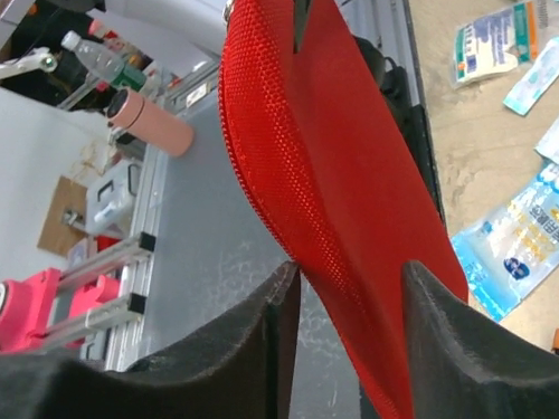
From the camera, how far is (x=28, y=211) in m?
2.712

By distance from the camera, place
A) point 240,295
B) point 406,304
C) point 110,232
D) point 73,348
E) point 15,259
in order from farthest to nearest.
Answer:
point 15,259 > point 110,232 > point 73,348 > point 240,295 > point 406,304

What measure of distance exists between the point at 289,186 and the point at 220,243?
2.053 ft

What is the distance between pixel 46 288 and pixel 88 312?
0.204 metres

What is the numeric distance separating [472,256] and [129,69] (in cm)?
89.3

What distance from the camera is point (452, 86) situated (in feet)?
1.779

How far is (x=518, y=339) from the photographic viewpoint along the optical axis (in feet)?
0.254

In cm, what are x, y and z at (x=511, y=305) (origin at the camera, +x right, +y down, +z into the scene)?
(20.4, 8.5, 40.1)

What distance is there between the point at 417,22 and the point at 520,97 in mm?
220

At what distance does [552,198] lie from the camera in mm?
393

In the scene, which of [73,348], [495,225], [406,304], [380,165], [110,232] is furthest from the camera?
[110,232]

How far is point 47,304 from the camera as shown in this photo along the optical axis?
1013mm

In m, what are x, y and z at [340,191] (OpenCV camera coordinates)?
(0.017, -0.005, 0.136)

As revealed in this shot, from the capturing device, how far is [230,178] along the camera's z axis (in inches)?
31.05

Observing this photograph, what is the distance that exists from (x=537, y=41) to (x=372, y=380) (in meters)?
0.478

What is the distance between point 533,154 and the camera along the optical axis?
0.443m

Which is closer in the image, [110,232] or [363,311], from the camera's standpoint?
[363,311]

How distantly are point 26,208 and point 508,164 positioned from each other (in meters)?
2.711

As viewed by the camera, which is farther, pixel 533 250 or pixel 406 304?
pixel 533 250

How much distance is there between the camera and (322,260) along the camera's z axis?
0.131 m

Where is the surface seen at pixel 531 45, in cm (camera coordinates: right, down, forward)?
(27.1, -17.8, 48.9)

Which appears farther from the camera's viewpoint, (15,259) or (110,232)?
(15,259)

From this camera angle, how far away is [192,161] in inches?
35.33
